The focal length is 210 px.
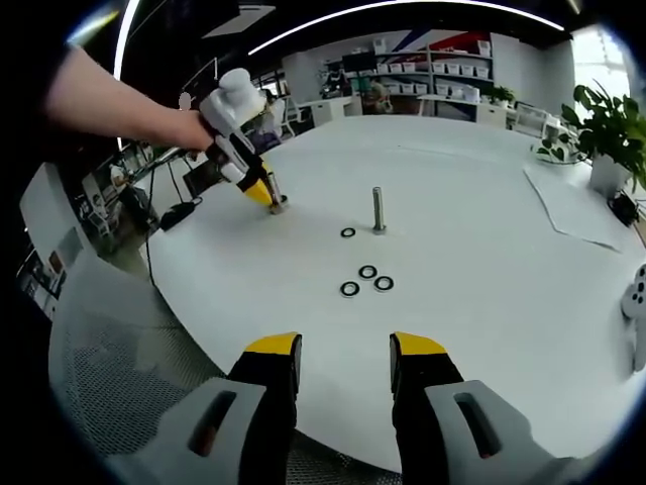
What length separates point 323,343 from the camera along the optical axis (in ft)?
0.555

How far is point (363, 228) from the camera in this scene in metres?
0.277

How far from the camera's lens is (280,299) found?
213 mm

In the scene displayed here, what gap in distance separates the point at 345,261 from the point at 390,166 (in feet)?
0.906

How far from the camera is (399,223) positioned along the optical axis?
10.70 inches

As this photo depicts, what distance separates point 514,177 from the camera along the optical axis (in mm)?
324

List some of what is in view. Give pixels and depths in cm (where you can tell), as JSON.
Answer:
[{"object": "potted plant", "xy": [606, 131]}, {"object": "single washer", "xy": [346, 233], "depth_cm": 27.6}, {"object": "tall stud", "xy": [379, 210], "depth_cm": 24.5}]

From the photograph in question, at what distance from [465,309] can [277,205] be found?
12.00 inches

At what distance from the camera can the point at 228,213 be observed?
39.3cm

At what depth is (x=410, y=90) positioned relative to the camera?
3.919 m

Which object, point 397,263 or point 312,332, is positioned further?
point 397,263

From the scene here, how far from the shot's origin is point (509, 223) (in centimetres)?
23.1

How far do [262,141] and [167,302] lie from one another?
2.363 meters

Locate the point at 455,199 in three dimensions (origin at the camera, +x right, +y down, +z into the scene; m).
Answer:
(0.187, -0.066, 0.294)

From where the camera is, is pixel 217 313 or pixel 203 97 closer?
pixel 217 313

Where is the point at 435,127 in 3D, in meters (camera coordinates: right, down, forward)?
(0.379, -0.435, 0.670)

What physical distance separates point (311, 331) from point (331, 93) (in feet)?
16.990
